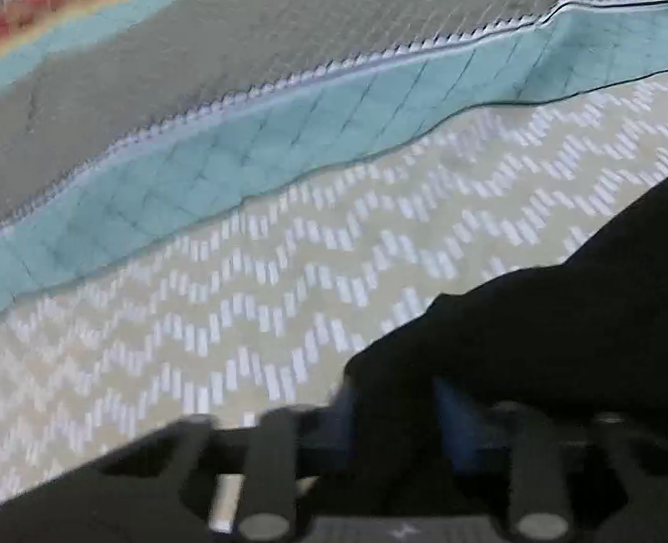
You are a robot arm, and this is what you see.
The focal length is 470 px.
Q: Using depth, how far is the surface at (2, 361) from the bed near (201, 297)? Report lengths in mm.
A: 181 millimeters
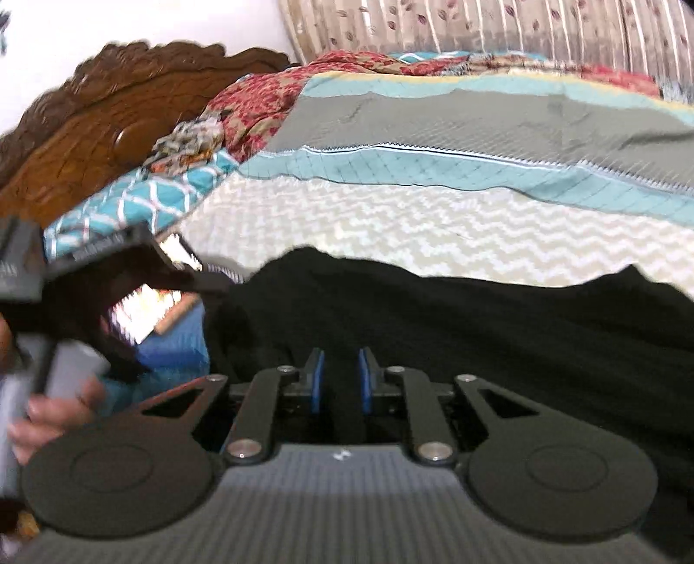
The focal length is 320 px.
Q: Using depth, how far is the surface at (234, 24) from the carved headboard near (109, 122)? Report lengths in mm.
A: 736 millimeters
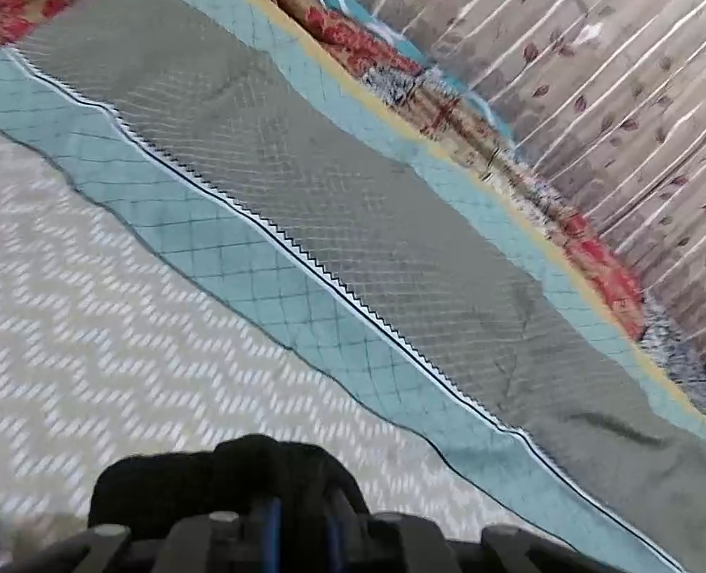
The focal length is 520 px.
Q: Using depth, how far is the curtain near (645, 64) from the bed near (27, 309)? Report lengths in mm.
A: 1250 millimeters
